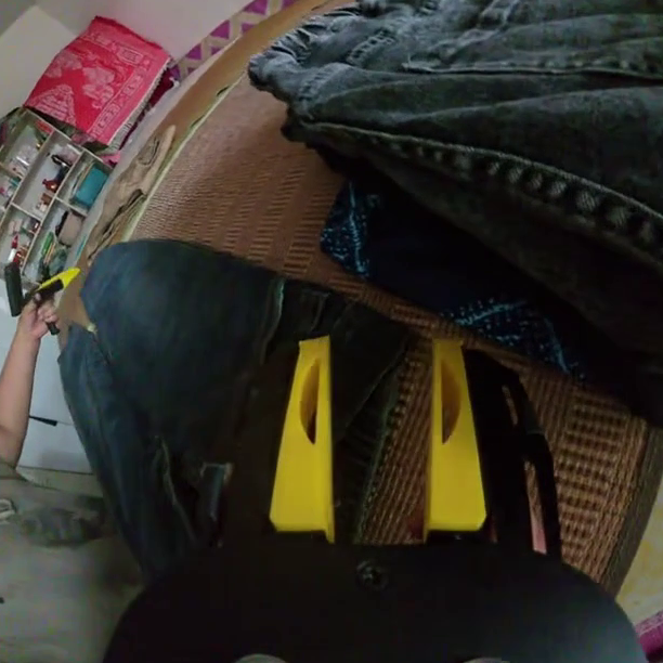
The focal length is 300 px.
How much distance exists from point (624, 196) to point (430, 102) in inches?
4.08

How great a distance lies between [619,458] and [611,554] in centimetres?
6.0

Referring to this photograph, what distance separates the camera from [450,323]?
196mm

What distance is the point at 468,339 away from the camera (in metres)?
0.187

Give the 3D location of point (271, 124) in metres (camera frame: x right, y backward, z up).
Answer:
(-0.117, -0.471, 0.361)

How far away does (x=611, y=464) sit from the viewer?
0.120 meters

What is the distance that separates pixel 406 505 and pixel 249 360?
0.176 meters

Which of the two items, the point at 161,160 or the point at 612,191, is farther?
the point at 161,160

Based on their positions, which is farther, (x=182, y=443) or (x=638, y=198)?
(x=182, y=443)

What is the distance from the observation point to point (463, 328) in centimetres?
19.0

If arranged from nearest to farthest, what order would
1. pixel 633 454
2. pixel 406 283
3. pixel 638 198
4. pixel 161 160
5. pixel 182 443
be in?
1. pixel 638 198
2. pixel 633 454
3. pixel 406 283
4. pixel 182 443
5. pixel 161 160

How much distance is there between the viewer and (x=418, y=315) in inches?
8.34

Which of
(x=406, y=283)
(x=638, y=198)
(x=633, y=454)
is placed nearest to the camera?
(x=638, y=198)

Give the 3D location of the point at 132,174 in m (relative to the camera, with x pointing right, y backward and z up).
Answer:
(-0.631, -0.789, 0.477)

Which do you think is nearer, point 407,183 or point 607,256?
point 607,256

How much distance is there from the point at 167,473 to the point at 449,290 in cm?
33.5

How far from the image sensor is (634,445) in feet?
0.375

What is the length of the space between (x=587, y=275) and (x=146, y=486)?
0.450 meters

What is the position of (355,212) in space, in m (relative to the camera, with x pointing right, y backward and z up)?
(0.018, -0.240, 0.097)

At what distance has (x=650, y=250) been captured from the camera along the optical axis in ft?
0.208

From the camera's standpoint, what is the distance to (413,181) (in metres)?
0.156

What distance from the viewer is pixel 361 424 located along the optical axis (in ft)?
0.642

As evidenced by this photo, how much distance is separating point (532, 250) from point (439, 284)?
0.270 ft
